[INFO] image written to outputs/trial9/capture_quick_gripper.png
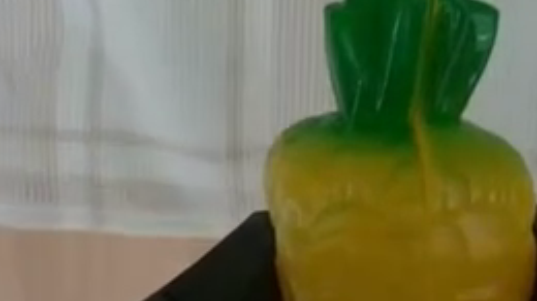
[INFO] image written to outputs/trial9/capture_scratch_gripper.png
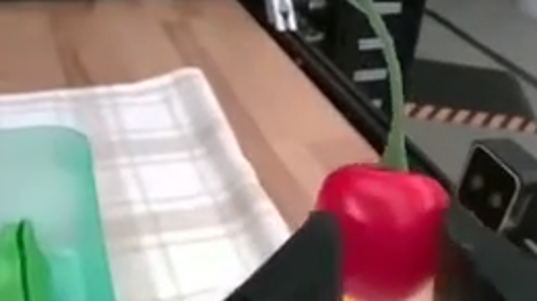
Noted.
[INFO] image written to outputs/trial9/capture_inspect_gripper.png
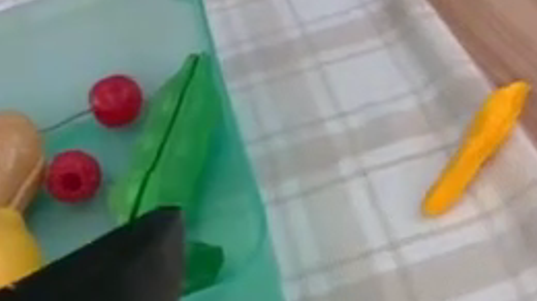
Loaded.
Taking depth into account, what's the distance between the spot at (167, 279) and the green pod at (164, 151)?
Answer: 6.7 inches
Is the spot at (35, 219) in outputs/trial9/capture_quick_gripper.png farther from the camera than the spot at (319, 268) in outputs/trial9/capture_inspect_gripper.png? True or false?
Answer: false
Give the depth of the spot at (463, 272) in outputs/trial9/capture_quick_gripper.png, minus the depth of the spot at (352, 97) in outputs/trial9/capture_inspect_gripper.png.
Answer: -9.0 inches
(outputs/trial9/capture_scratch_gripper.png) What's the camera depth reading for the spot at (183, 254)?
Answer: 13.8 inches
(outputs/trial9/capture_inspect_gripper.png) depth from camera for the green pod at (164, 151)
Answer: 10.6 inches
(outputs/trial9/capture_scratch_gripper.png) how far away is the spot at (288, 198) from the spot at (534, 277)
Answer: 13.0 inches
